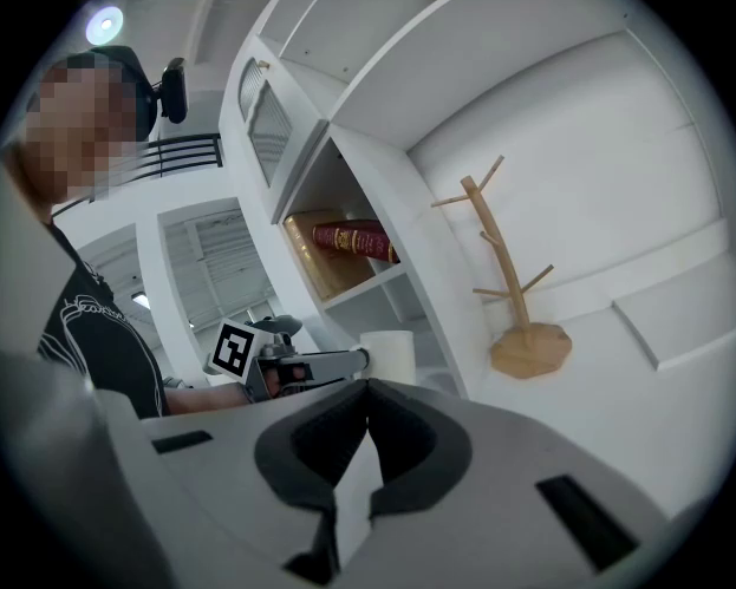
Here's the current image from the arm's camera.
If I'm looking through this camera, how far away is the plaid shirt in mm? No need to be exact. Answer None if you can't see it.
None
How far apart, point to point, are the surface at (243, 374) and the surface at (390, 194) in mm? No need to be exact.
301mm
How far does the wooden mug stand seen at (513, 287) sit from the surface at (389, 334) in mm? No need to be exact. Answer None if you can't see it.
229mm
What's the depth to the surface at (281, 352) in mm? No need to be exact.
213mm
